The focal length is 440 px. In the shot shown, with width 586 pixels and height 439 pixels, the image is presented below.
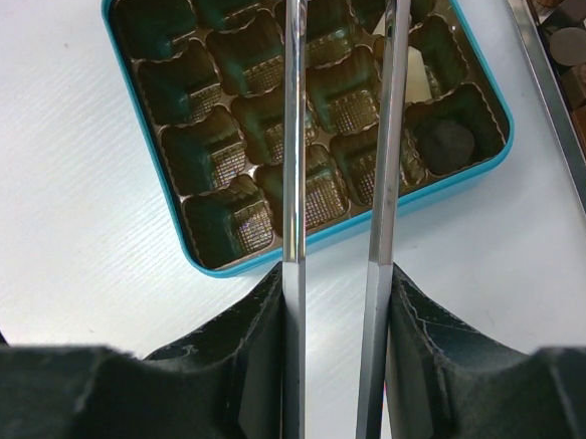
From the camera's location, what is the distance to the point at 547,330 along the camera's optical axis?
0.24 meters

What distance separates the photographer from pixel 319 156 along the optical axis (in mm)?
273

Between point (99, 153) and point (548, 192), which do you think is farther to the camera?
point (99, 153)

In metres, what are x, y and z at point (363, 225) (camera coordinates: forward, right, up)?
(0.239, 0.040, -0.003)

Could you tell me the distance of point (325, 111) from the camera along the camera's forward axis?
0.908ft

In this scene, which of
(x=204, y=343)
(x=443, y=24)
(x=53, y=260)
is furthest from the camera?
(x=53, y=260)

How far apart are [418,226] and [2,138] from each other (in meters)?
0.30

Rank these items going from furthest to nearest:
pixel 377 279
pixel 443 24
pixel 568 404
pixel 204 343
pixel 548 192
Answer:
pixel 548 192 > pixel 443 24 > pixel 377 279 > pixel 204 343 > pixel 568 404

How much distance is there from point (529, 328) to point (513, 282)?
2.9 cm

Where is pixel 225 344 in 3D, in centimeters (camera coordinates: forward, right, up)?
(8.0, -1.2, -2.3)

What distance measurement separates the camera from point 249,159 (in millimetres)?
245

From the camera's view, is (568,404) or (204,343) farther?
(204,343)

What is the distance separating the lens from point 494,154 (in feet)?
0.70

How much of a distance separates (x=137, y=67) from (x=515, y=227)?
0.24 metres

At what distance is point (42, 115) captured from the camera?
1.072 ft

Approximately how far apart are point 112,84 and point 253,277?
0.557 feet

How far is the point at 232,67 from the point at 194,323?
0.16m

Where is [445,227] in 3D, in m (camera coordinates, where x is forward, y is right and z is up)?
(0.262, 0.095, -0.005)

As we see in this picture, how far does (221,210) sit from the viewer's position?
0.894ft

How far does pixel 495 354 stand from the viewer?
0.07 metres

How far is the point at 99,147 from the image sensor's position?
315 millimetres

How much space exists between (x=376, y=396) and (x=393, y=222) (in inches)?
1.75

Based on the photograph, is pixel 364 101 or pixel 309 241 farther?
pixel 364 101
